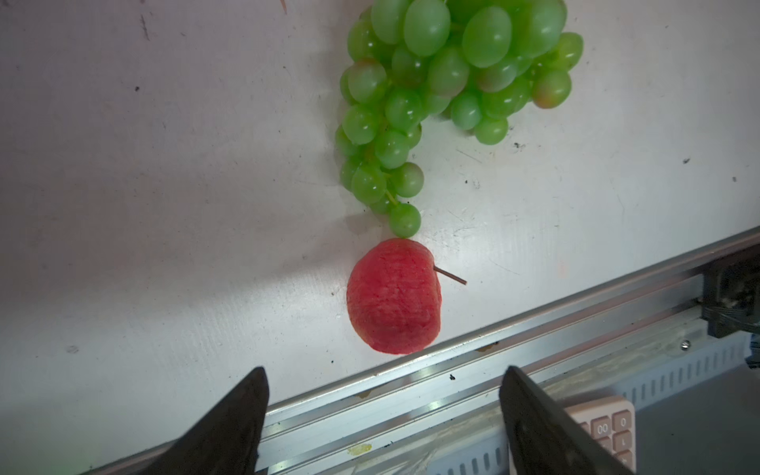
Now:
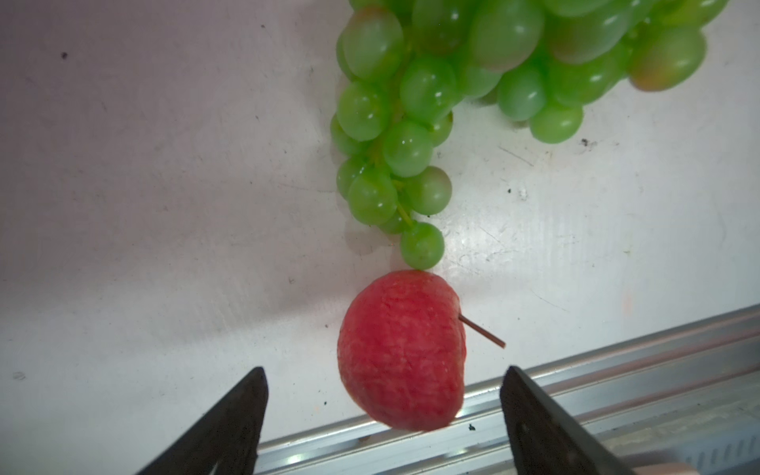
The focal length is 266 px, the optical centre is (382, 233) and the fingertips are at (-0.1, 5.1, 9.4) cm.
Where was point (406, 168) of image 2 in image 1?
[391, 162]
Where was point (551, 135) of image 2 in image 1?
[489, 139]
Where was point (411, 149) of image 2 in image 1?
[394, 149]
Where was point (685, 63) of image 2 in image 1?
[560, 91]
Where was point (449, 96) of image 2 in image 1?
[417, 113]
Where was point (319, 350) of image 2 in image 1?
[327, 315]
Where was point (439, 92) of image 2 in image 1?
[411, 111]
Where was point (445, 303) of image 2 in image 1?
[424, 254]
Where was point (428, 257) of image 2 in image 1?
[410, 228]
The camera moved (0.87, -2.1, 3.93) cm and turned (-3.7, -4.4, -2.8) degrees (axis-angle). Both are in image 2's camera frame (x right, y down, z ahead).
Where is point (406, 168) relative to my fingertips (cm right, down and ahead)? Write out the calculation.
Same point in image 1: (391, 162)
Lens distortion: small
Corrected for the turn = (391, 162) rotated by (3.7, 4.4, 2.8) degrees = (416, 144)
Disparity in y = 144 − 168 = -24 px
Pixels from centre = 144 − 233 = -89 px
Depth = (focal length × move down − pixels from centre × move ahead) ÷ disparity = (266 × (-2.1) − (-89) × 3.93) ÷ (-24) = (-558.6 − (-349.77)) ÷ (-24) = -208.83 ÷ (-24) = 8.7 cm
Right of the camera = (x − centre x) × depth ÷ focal length = (406 − 382) × 8.7 ÷ 266 = 0.8 cm
Down from the camera = (y − centre y) × depth ÷ focal length = (168 − 233) × 8.7 ÷ 266 = -2.1 cm
From the fingertips = (right, down, depth) − fingertips = (0.8, -2.1, 8.7) − (-0.1, 5.1, 9.4) = (0.9, -7.2, -0.7) cm
Between the fingers? no
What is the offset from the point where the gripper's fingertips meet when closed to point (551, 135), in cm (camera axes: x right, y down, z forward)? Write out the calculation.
Same point in image 1: (489, 139)
Lens distortion: small
Corrected for the turn = (489, 139) rotated by (3.7, 4.4, 2.8) degrees = (522, 122)
Disparity in x = 522 − 551 = -29 px
Pixels from centre = 522 − 382 = 140 px
Depth = (focal length × move right − pixels from centre × move ahead) ÷ disparity = (266 × 0.87 − 140 × 3.93) ÷ (-29) = (231.42 − 550.2) ÷ (-29) = -318.78 ÷ (-29) = 11.0 cm
Right of the camera ≈ 7.0 cm
Down from the camera ≈ -3.8 cm
From the fingertips = (right, down, depth) − fingertips = (7.0, -3.8, 11.0) − (-0.1, 5.1, 9.4) = (7.1, -8.9, 1.6) cm
Between the fingers? no
